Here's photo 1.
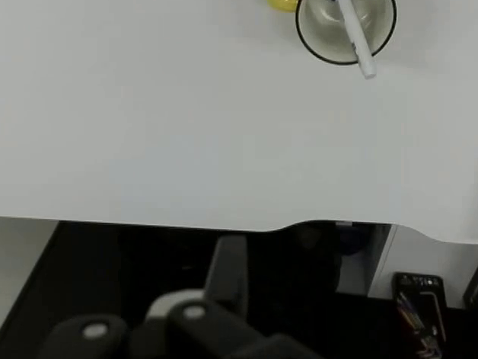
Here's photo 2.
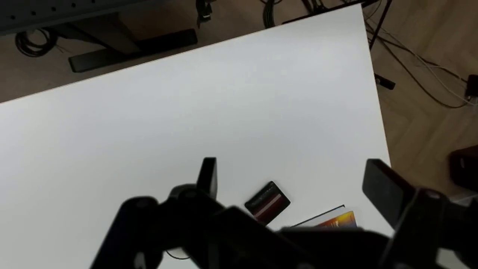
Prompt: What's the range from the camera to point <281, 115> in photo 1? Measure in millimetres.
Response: Approximately 696 millimeters.

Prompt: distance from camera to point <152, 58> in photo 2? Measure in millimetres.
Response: 1476 millimeters from the camera.

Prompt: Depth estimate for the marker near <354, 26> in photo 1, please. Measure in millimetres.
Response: That's 544 millimeters.

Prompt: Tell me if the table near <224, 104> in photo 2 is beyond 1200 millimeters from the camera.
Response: No.

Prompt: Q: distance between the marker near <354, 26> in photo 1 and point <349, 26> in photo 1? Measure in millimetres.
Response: About 5 millimeters.

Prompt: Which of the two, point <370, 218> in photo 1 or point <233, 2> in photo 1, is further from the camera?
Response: Probably point <370, 218> in photo 1.

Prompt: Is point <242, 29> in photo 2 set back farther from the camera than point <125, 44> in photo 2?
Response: Yes.

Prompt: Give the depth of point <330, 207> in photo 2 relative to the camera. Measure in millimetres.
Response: It's about 844 millimeters away.

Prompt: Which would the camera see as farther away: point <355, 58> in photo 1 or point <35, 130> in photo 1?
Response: Point <35, 130> in photo 1 is farther.

